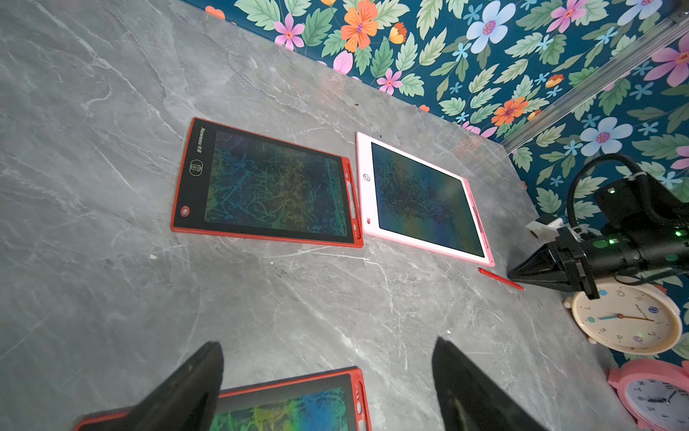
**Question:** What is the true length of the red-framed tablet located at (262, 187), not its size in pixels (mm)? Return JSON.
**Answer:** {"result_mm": 222}

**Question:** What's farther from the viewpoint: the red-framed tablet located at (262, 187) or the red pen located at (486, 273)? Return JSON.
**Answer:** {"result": "red pen"}

